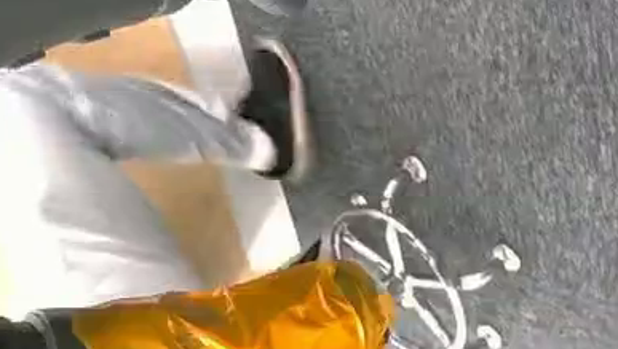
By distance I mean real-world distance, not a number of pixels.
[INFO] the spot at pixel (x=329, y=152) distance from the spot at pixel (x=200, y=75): 33.6 centimetres.
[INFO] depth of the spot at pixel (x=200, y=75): 153.4 centimetres.
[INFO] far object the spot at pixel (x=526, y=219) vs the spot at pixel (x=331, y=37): The spot at pixel (x=331, y=37).
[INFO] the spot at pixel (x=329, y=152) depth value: 146.8 centimetres.
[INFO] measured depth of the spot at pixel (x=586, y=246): 101.7 centimetres.
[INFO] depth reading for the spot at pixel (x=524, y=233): 111.5 centimetres.
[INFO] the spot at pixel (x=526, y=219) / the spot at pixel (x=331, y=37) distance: 48.5 centimetres.
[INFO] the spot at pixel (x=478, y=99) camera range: 104.4 centimetres.
